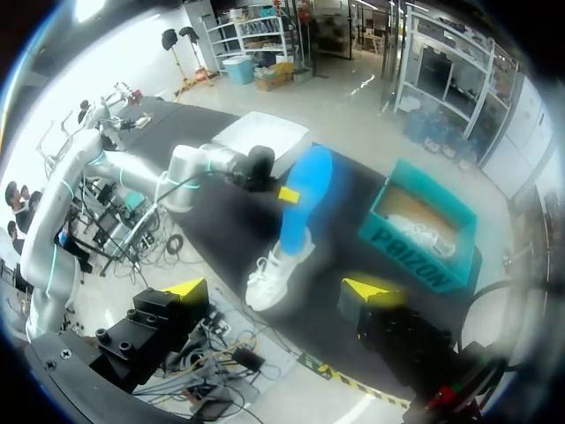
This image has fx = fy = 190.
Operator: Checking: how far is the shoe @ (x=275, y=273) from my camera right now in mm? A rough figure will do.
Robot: 467
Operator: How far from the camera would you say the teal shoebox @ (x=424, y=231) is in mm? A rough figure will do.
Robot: 449
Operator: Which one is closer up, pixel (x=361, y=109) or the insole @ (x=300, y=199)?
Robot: insole @ (x=300, y=199)
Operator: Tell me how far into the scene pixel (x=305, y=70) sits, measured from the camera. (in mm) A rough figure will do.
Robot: 2770
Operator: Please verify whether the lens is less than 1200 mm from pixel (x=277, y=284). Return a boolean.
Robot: True
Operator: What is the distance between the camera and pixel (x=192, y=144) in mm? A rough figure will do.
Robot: 999
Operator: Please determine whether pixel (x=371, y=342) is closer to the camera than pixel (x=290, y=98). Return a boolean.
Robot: True
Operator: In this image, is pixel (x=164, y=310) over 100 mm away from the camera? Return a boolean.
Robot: False
